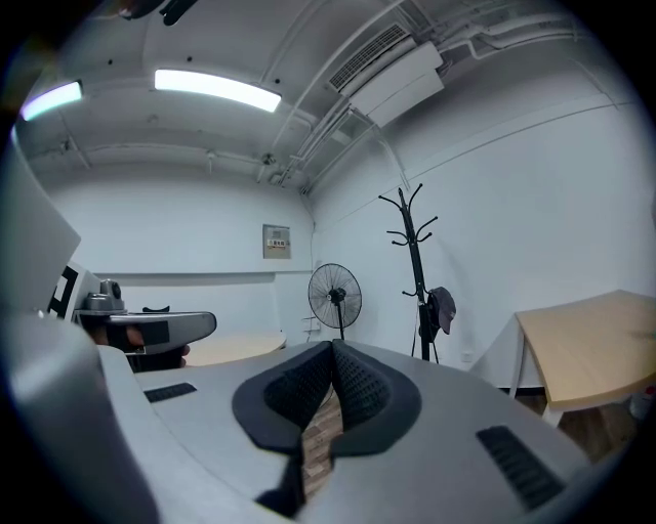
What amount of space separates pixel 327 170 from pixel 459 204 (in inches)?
84.61

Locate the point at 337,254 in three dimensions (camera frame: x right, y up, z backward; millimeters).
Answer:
(103, 131, -2409)

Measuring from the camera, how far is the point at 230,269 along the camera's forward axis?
1964mm

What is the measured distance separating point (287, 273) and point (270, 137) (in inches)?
85.65

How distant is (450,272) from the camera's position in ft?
3.942

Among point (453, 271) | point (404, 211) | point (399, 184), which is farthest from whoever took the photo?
point (399, 184)

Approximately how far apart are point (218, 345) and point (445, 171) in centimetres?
263.5

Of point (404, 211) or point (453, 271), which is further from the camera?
point (453, 271)

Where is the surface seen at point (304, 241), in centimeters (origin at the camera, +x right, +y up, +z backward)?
(-48.1, 40.0, -281.2)

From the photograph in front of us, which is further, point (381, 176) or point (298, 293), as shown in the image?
point (298, 293)

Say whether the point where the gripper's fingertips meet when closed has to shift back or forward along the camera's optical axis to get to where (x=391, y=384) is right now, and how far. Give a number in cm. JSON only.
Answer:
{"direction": "back", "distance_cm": 5.0}

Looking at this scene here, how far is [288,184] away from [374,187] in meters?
1.732

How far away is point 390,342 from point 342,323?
611 mm

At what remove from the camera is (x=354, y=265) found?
2.137m

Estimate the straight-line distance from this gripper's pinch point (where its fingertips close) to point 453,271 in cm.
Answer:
153.6

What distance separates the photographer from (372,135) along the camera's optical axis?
6.041 feet

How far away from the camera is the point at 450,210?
3.908ft

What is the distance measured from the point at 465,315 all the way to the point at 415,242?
873mm

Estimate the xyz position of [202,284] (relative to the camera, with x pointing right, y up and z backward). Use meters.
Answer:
(-1.796, -0.298, -1.796)

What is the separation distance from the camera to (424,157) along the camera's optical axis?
1.336 m

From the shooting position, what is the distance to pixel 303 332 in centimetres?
249.1

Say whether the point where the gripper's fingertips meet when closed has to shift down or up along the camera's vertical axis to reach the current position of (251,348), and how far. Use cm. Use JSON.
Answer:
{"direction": "down", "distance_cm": 60.9}

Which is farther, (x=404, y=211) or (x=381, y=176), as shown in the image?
(x=381, y=176)

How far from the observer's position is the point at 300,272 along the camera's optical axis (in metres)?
2.680

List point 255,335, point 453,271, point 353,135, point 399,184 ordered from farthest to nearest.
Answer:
point 353,135 > point 399,184 > point 255,335 > point 453,271

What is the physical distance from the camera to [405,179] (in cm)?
152.9

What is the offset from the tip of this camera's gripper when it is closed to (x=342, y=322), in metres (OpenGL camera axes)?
(0.154, -0.704, -1.765)
